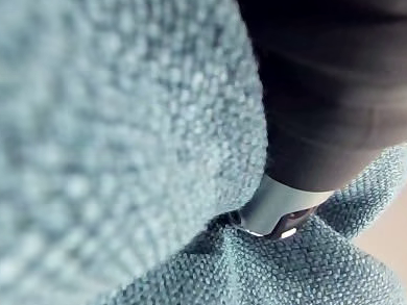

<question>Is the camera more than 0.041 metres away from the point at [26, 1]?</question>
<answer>yes</answer>
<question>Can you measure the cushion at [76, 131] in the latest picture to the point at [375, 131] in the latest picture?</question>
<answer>0.080 metres</answer>
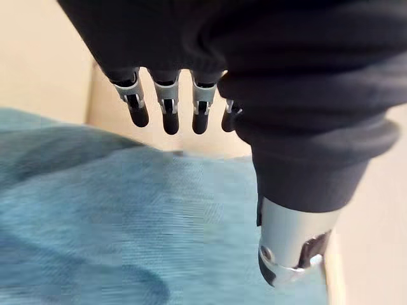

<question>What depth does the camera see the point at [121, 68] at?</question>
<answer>0.097 metres</answer>
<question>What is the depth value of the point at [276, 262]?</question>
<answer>0.076 metres</answer>
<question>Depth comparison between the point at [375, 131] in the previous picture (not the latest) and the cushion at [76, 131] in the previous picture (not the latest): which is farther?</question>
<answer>the point at [375, 131] in the previous picture (not the latest)</answer>
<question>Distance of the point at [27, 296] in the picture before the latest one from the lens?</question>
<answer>0.063 metres</answer>
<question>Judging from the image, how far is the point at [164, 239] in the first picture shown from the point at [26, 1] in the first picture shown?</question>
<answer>0.064 metres</answer>
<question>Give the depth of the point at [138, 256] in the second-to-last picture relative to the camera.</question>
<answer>0.082 metres</answer>
